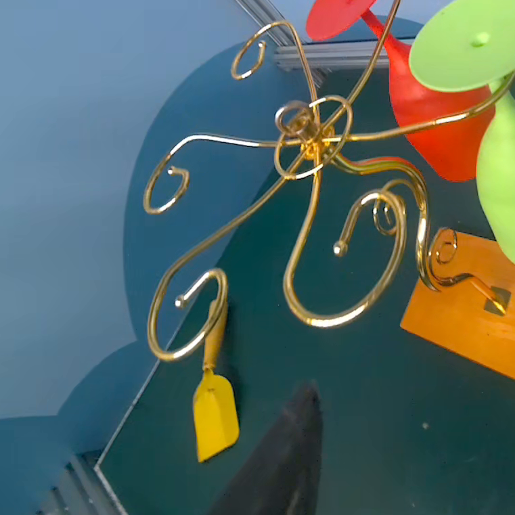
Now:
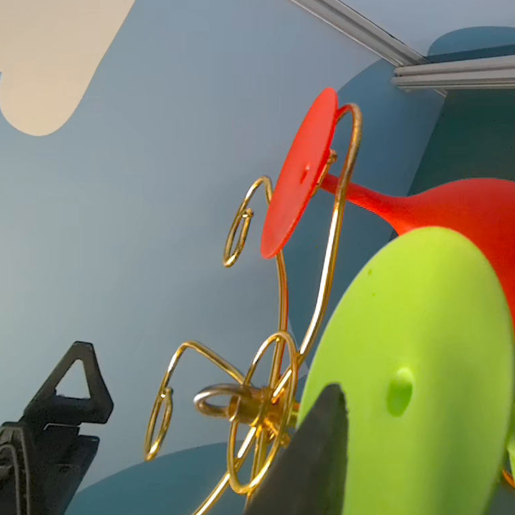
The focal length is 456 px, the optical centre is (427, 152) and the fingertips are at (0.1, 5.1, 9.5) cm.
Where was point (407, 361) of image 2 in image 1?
[486, 29]
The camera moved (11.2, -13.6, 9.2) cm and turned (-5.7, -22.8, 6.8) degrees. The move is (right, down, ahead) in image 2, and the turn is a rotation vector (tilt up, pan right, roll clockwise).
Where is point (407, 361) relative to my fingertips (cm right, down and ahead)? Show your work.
Match in image 1: (486, 29)
Lens distortion: small, but non-square pixels can throw off triangulation
Depth by eye ≈ 11.1 cm
Right of the camera ≈ -0.5 cm
Down from the camera ≈ 4.7 cm
From the fingertips = (right, down, depth) - fingertips = (-0.5, 4.7, 11.1) - (0.1, 5.1, 9.5) = (-0.6, -0.4, 1.6) cm
If I closed now, would that point be between the fingertips? no
